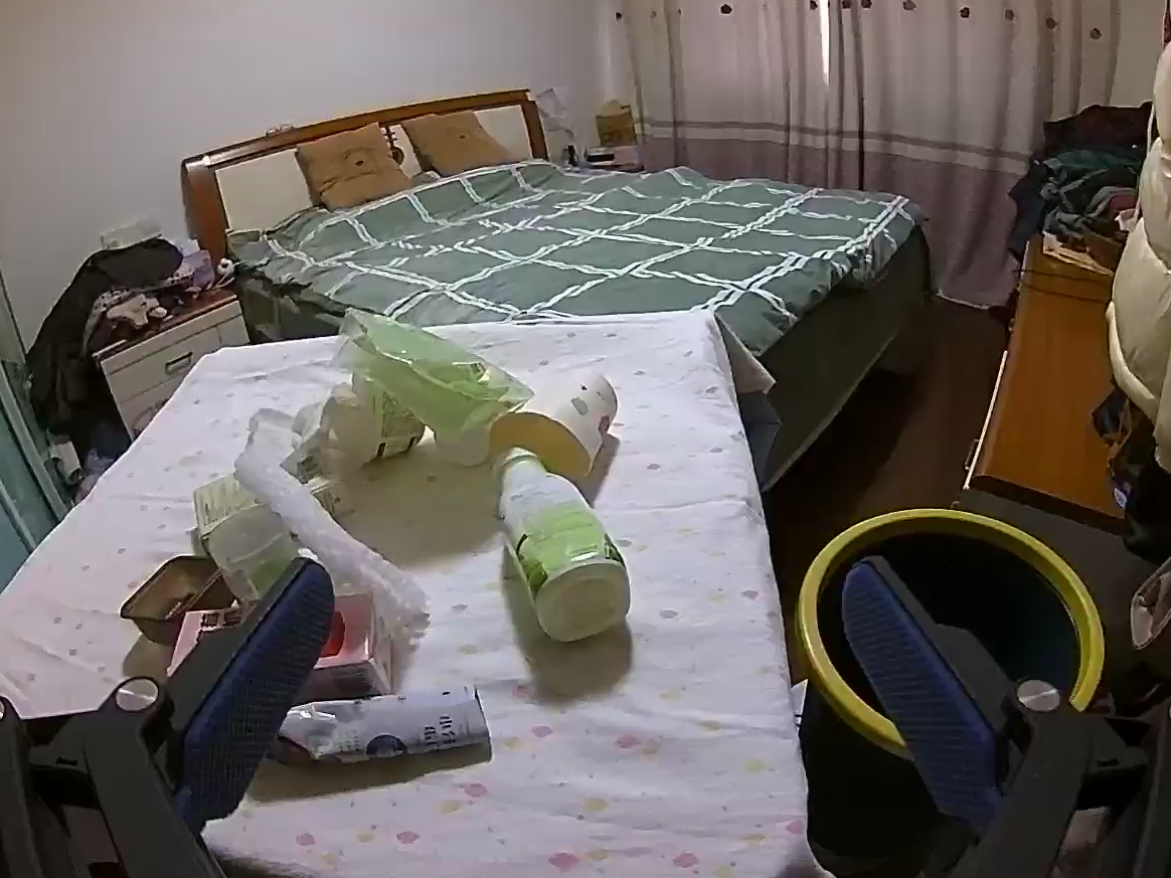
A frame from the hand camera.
To help a person at the camera spot the wooden dresser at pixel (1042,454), should I tell them it's right or left of the paper cup?

right

Moving sideways, through which edge could the wooden dresser leave the frame after the shorter trip: left or right?

right

If a sonar at the camera pinged, whose echo would come back last, the wooden dresser or the paper cup?

the wooden dresser

